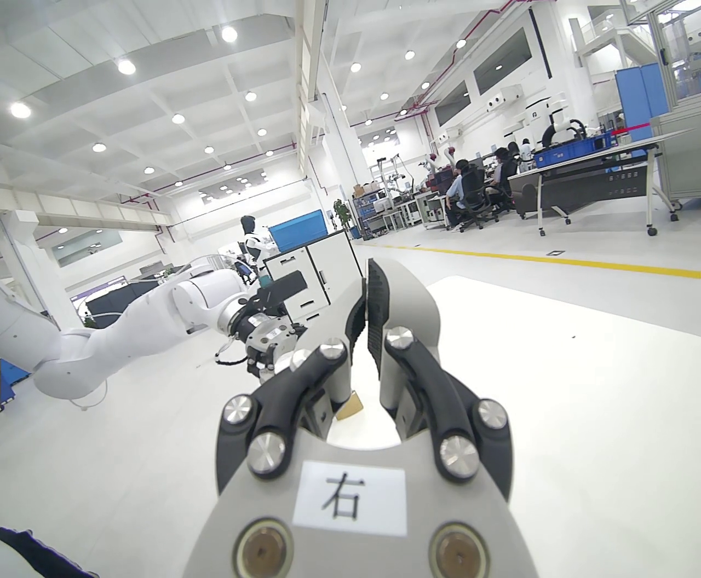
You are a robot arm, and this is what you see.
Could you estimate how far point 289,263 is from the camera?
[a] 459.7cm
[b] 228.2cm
b
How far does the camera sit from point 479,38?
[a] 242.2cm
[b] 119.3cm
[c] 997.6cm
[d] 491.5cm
d
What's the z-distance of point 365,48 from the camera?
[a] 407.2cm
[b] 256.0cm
a
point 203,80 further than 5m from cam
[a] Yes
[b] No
b
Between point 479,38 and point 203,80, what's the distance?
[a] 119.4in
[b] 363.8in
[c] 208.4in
c
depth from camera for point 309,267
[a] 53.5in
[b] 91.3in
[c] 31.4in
b
